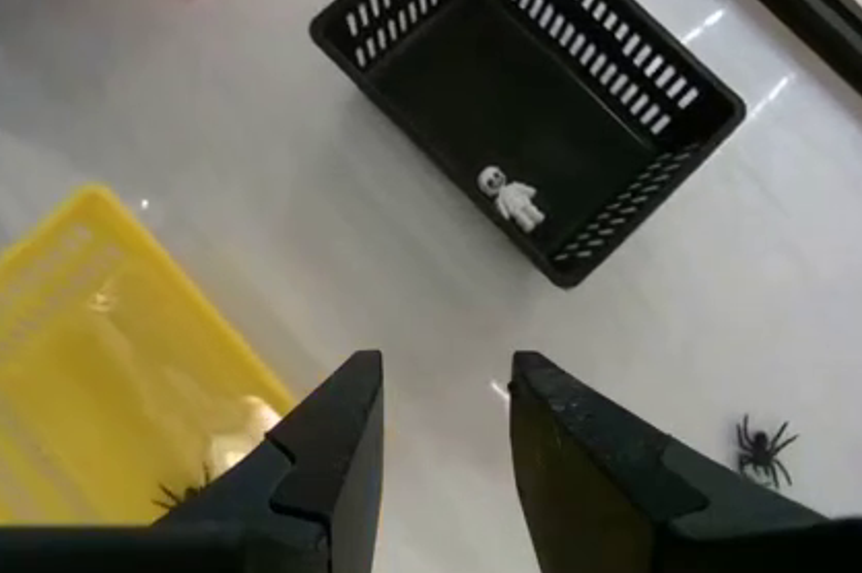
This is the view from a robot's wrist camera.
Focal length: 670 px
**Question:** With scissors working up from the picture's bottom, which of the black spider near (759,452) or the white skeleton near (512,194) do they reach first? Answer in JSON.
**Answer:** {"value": "the black spider"}

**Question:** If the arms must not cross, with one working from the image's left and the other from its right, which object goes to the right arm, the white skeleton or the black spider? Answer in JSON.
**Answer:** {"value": "the black spider"}

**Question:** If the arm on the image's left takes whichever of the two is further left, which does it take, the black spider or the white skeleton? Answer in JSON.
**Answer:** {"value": "the white skeleton"}

